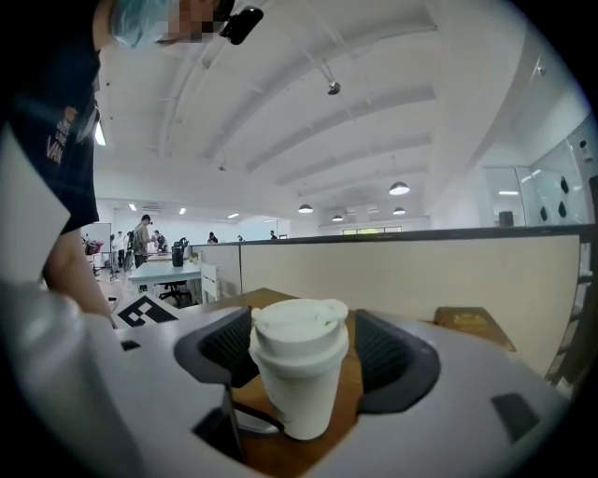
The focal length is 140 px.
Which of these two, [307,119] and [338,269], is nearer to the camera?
[338,269]

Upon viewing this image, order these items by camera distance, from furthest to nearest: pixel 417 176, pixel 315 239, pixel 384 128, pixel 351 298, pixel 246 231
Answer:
pixel 246 231 → pixel 417 176 → pixel 384 128 → pixel 315 239 → pixel 351 298

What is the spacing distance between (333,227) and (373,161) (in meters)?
3.130

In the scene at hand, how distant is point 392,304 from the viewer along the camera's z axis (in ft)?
1.313

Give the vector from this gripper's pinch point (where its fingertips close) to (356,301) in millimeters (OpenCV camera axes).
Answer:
(209, 173, 372)

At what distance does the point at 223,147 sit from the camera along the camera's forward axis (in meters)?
2.824

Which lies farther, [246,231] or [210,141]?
[246,231]

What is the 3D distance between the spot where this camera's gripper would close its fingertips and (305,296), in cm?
55.7

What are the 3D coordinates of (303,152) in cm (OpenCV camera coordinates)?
(4.2, -245.7, 358.7)

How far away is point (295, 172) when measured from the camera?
179.94 inches

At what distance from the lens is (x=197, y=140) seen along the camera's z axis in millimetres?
2548

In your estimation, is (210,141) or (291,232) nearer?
(210,141)

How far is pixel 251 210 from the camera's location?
4.943m

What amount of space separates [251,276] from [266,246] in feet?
0.879

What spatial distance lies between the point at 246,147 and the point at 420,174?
526.7cm

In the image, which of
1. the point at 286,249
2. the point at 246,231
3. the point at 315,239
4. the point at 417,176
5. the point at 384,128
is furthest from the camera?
the point at 246,231

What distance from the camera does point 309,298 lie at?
60.6cm

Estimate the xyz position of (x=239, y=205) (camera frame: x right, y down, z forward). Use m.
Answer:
(-2.173, -1.200, 4.635)

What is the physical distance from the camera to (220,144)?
278.7cm

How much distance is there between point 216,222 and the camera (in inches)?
196.73

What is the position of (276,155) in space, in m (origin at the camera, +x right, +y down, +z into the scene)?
(-0.695, -2.304, 3.466)

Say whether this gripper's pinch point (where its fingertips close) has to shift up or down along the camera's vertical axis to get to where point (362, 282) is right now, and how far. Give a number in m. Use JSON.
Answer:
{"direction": "down", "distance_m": 0.098}

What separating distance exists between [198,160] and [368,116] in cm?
464.4

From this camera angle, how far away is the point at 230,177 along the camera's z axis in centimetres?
423.2

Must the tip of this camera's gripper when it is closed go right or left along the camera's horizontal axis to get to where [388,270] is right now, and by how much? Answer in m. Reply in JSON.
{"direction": "right", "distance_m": 0.291}

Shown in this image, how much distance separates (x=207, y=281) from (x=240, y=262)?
1.233 feet

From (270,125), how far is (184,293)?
3.942 meters
